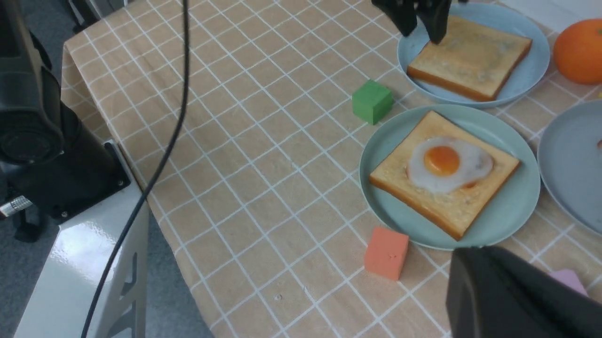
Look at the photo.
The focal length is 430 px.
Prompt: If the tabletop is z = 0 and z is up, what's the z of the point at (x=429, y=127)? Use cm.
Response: 2.3 centimetres

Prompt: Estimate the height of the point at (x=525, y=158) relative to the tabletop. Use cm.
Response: 1.6 centimetres

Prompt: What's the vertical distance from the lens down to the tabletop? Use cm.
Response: 42.4 centimetres

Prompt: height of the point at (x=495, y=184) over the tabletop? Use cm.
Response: 2.0 centimetres

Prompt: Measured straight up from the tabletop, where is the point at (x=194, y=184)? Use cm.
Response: 0.0 centimetres

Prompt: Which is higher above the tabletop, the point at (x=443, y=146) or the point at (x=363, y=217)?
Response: The point at (x=443, y=146)

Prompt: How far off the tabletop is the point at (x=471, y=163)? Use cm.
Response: 2.7 centimetres

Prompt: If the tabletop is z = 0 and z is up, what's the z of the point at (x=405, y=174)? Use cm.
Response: 1.9 centimetres

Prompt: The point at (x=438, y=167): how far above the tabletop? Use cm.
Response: 2.8 centimetres

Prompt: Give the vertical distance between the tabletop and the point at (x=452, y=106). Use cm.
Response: 2.1 centimetres

